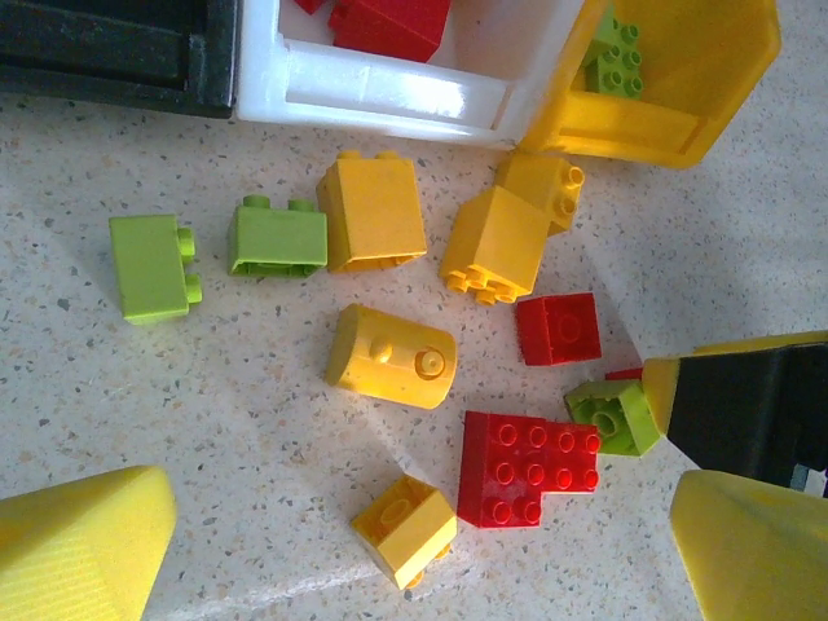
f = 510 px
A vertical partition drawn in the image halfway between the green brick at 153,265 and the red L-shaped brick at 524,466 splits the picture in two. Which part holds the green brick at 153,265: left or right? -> left
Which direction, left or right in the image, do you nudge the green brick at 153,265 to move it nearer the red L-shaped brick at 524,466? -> right
